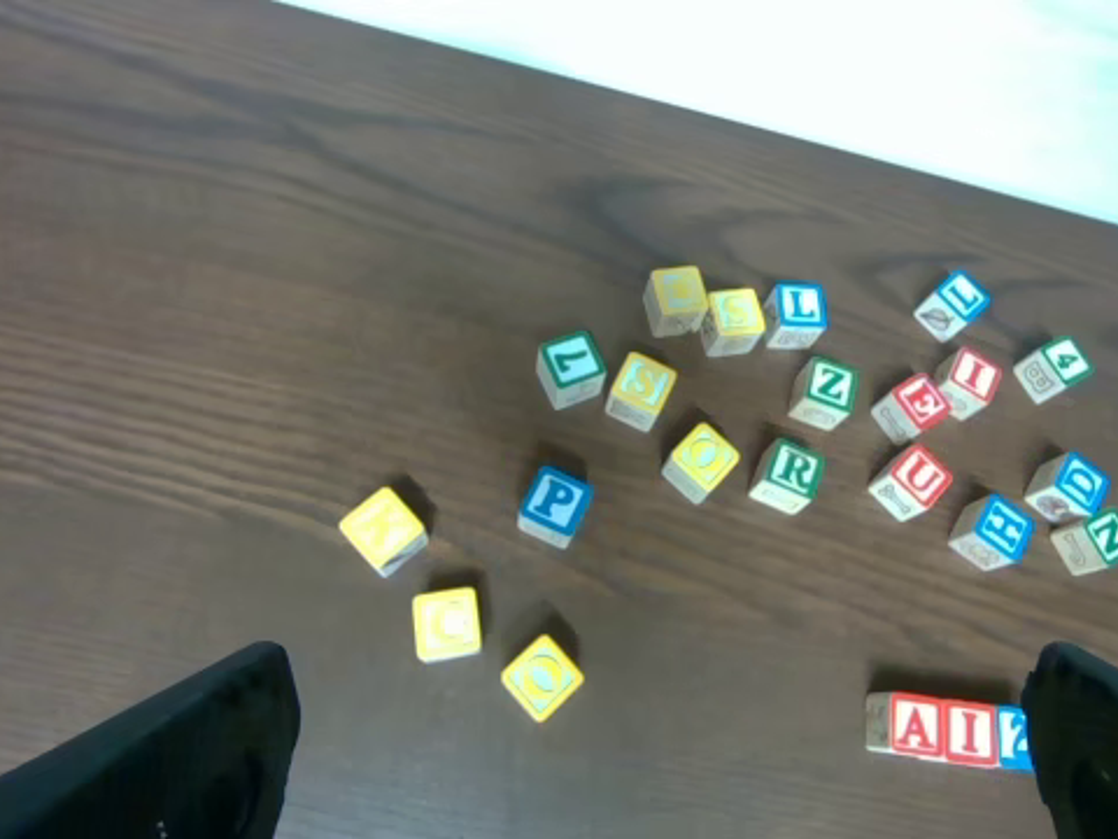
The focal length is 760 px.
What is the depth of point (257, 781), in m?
0.088
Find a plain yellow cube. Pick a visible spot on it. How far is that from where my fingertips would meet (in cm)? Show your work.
Where the fingertips would meet: at (647, 688), depth ≈ 9.5 cm
Plain yellow cube: at (446, 609), depth ≈ 36.5 cm
Forward = object depth - fingertip depth = 36.5 - 9.5 = 27.0 cm
Right of the fingertips ≈ -10.0 cm
Down from the fingertips ≈ 5.8 cm
Distance = √(forward² + right² + down²) = √(27.0² + (-10.0)² + 5.8²) = 29.4 cm
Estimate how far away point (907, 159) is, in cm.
56.7
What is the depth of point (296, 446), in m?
0.409
